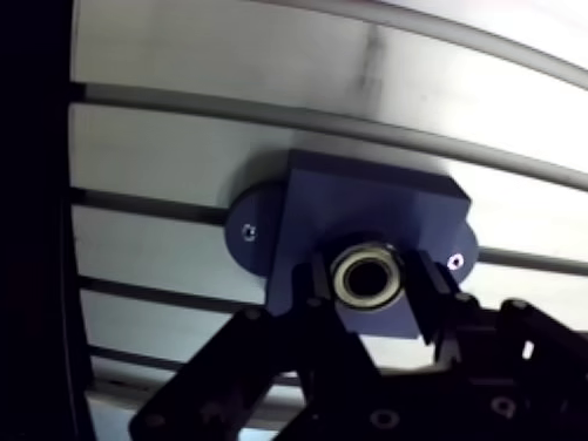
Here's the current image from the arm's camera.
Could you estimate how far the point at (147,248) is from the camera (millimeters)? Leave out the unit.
209
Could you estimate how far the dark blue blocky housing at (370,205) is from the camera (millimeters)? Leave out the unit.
175
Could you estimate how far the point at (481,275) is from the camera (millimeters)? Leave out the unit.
220
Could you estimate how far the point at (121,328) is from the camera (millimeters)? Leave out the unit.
232
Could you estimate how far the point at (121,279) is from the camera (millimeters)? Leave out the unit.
217
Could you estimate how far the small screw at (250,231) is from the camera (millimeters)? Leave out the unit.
197
